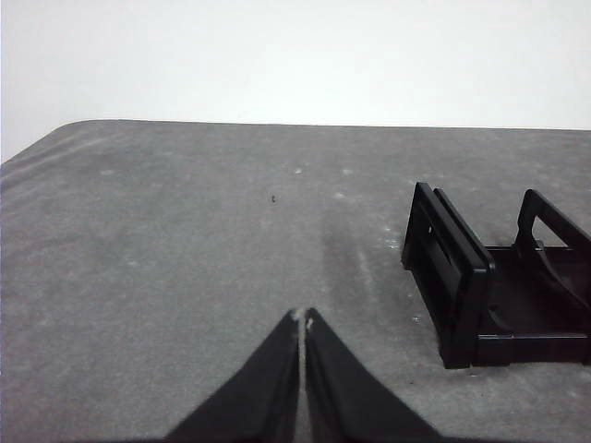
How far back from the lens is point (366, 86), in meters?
Around 0.690 m.

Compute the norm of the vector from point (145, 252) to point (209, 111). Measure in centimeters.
Estimated: 39.1 cm.

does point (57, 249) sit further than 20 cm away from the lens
Yes

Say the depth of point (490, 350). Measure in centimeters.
That's 26.9 cm.

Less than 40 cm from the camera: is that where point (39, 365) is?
Yes

